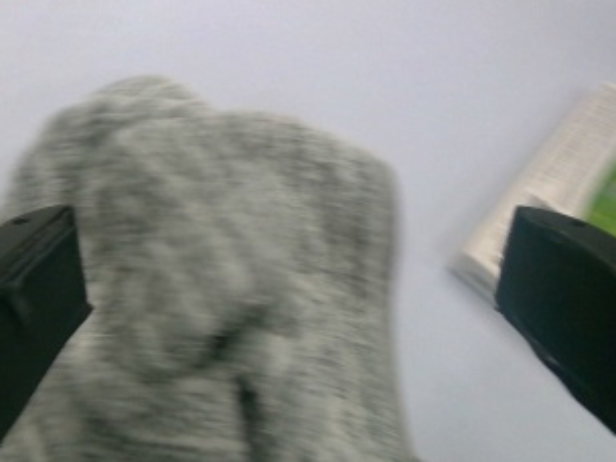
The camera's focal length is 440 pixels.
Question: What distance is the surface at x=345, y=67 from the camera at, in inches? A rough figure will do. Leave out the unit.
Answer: 11

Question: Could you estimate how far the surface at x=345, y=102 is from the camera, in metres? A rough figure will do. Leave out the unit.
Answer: 0.25

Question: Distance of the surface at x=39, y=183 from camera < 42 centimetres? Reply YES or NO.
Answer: YES.

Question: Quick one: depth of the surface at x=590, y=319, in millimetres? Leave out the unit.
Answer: 74

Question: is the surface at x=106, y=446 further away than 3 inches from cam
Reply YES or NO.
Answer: YES.

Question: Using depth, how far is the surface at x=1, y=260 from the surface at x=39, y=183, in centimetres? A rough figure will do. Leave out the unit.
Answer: 15

